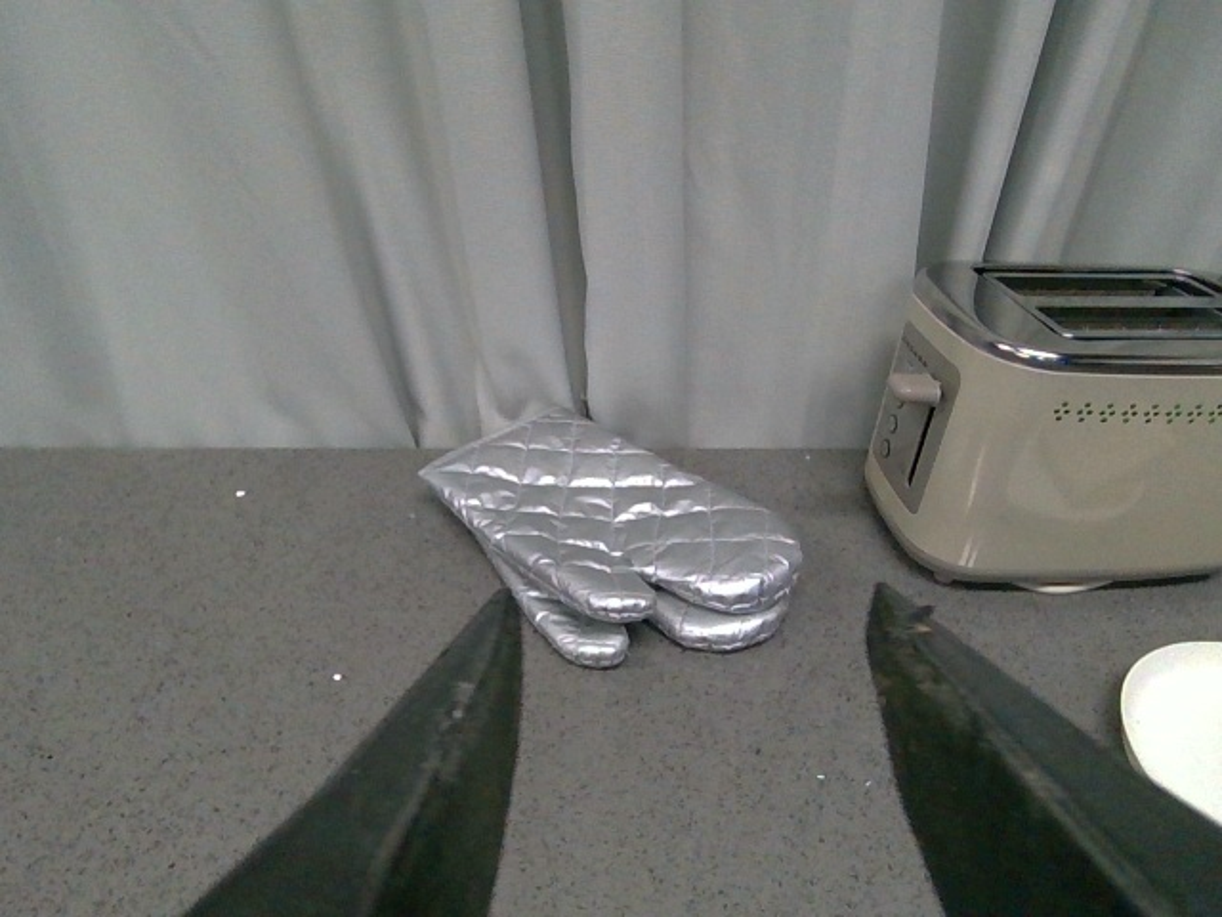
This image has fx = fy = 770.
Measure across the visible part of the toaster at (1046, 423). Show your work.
Real span: about 23.6 cm
Edge pixels: (1041, 589), (1051, 266)
Span in the image = sqrt((1051 - 1041)^2 + (589 - 266)^2) = 323 px
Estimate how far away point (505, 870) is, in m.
0.36
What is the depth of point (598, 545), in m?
0.52
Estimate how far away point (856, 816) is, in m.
0.39
